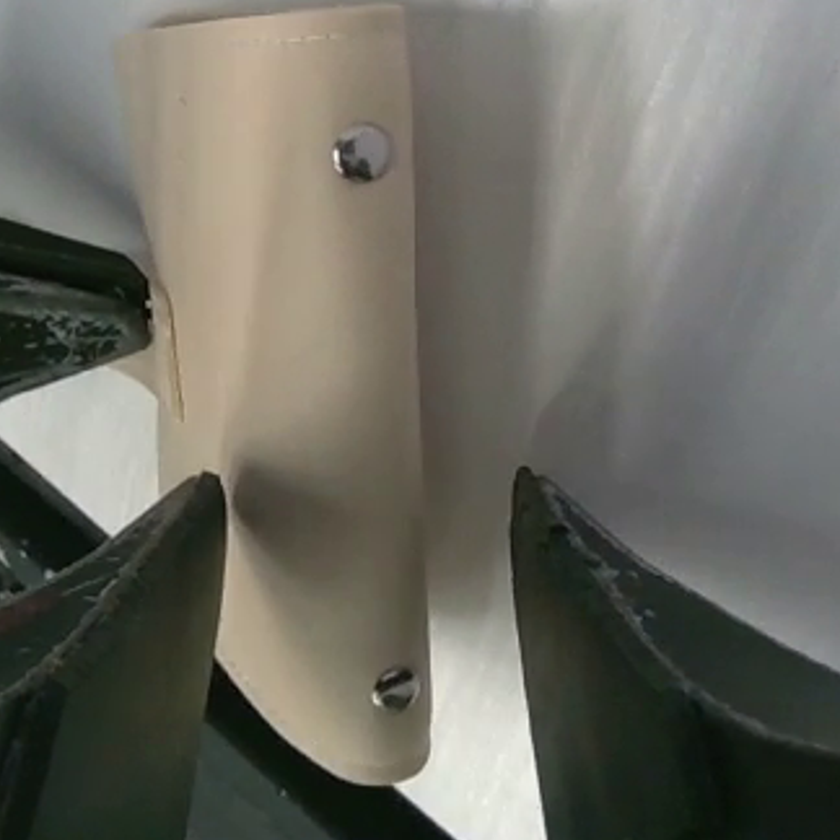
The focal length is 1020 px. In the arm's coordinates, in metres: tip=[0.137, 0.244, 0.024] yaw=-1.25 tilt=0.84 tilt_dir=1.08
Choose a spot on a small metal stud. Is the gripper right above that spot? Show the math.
Small metal stud: at (361, 154)
Going straight down, the gripper lands at: (368, 496)
Error right in the image ≈ 0.006 m
Error up in the image ≈ 0.051 m
Image right, in the arm's axes = (cos(yaw), sin(yaw)) = (cos(-1.25), sin(-1.25)) = (0.315, -0.949)
Image up, in the arm's axes = (-sin(yaw), cos(yaw)) = (0.949, 0.315)
Move = error right × image right + error up × image up = 0.006 × (0.315, -0.949) + 0.051 × (0.949, 0.315) = (0.050, 0.010) m
Goal = tip + move = (0.137, 0.244) + (0.050, 0.010) = (0.187, 0.254) m
Distance to move = √(0.050² + 0.010²) = 0.051 m
Lined up (within 0.02 m)? 0.051 ≥ 0.02, so no
